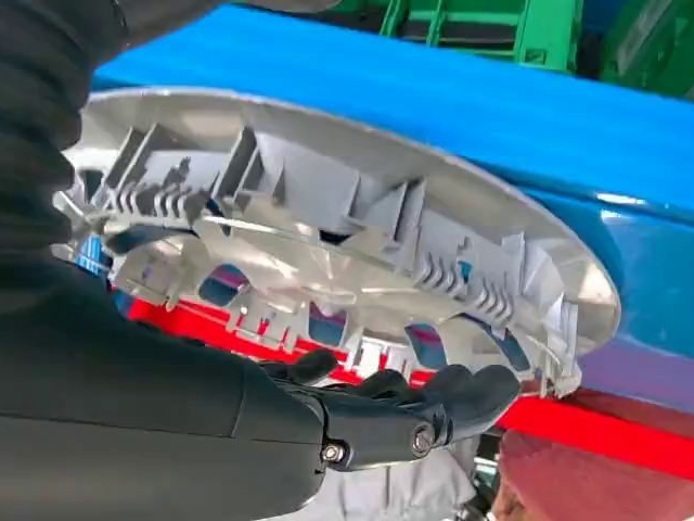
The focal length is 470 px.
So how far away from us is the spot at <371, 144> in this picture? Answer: 18.7 centimetres
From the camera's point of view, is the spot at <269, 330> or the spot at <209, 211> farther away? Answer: The spot at <269, 330>
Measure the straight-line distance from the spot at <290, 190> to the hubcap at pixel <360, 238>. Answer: 3.7 centimetres
